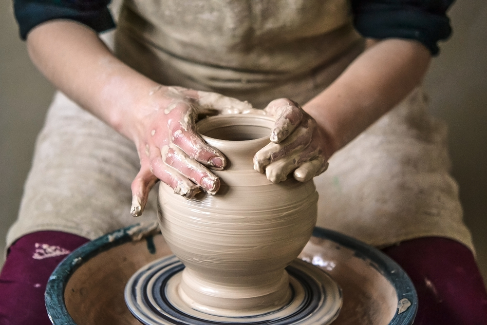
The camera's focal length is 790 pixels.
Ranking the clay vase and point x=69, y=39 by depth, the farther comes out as point x=69, y=39.
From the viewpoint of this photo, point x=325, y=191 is 47.4 inches away.
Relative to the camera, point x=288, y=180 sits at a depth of 34.3 inches.
